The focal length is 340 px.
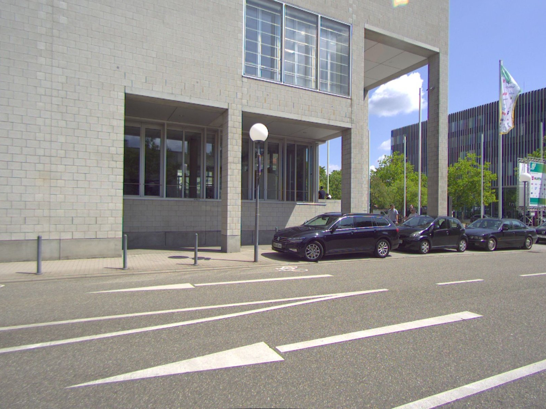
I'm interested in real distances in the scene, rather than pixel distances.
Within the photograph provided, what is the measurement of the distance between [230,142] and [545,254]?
1232 cm

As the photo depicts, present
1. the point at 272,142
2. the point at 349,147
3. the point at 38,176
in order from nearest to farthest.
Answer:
1. the point at 38,176
2. the point at 349,147
3. the point at 272,142

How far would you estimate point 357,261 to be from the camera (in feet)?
33.2

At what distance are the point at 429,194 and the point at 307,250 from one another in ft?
31.0

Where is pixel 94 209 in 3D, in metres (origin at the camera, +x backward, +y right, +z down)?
(-9.63, -5.17, 0.13)

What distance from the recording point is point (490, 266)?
9.45m

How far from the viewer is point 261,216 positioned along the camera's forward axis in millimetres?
15002

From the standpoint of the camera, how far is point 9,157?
873cm

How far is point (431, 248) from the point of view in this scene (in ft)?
45.3

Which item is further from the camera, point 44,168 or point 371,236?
point 371,236

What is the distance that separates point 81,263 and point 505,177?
9339 cm

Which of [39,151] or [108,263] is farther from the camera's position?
[39,151]

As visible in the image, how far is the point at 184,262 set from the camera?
8.77m

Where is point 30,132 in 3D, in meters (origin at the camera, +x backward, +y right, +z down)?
(-8.92, -6.50, -1.87)

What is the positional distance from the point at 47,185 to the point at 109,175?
1570mm

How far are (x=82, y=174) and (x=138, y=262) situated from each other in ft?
10.3

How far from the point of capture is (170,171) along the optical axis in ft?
69.7

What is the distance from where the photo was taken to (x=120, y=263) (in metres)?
8.33

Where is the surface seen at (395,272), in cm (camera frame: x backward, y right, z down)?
(-816, 296, 159)

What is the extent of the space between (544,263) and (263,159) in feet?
35.3

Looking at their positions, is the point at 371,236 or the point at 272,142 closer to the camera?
the point at 371,236

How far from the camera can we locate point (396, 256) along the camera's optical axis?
11.3 m

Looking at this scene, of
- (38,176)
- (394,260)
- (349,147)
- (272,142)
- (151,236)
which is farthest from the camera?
(272,142)
